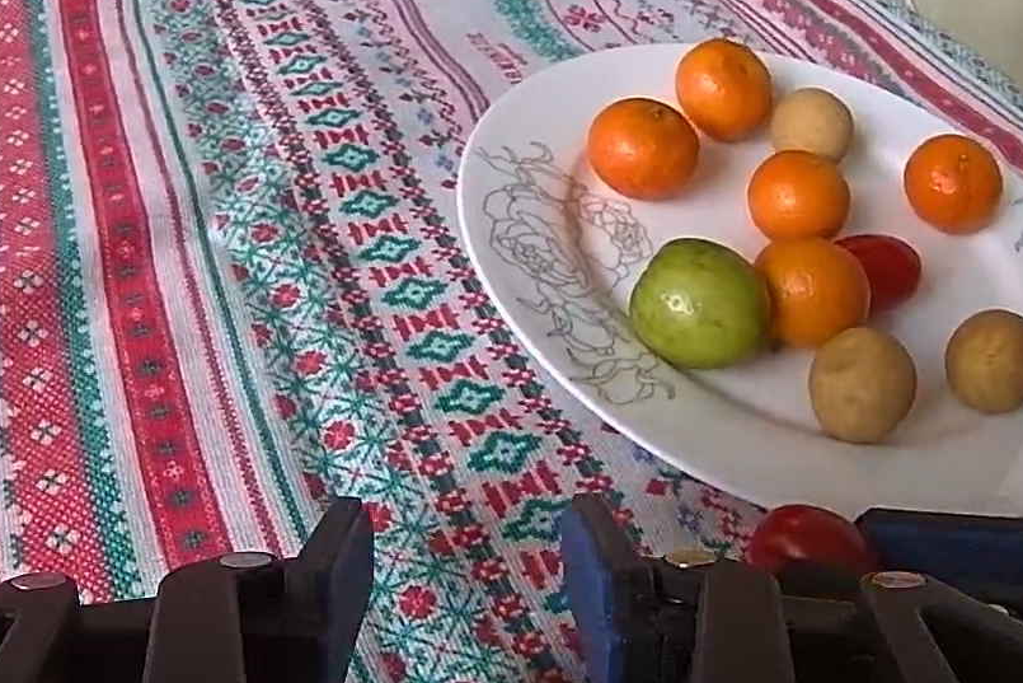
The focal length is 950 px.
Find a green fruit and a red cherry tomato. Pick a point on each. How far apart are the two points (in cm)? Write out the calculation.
Green fruit: pixel (699, 310), depth ≈ 20.9 cm
Red cherry tomato: pixel (890, 265), depth ≈ 24.2 cm
Difference across the image ≈ 6.4 cm
Depth difference = 24.2 - 20.9 = 3.3 cm
Total distance = √(difference across the image² + depth difference²) = √(6.4² + 3.3²) = 7.2 cm
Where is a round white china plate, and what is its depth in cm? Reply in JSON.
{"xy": [558, 247], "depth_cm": 24.4}
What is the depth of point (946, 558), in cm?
14.9
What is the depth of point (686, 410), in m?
0.21
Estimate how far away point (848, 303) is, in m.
0.22
